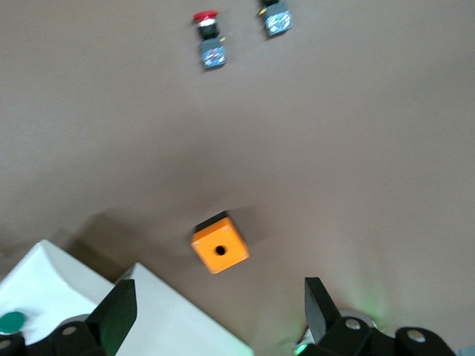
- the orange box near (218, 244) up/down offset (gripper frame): down by 3.8 in
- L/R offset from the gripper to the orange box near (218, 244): left by 0.9 in
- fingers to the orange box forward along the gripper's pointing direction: 13.3 in
